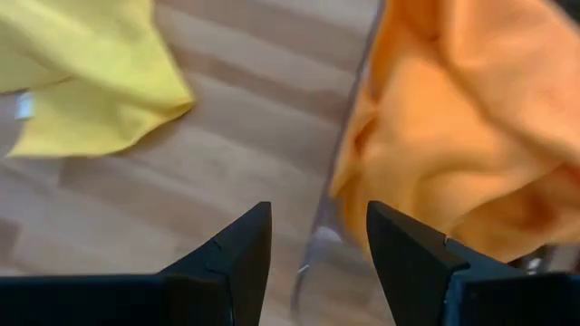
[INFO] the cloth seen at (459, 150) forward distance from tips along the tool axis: 0.049 meters
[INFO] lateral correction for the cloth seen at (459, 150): right
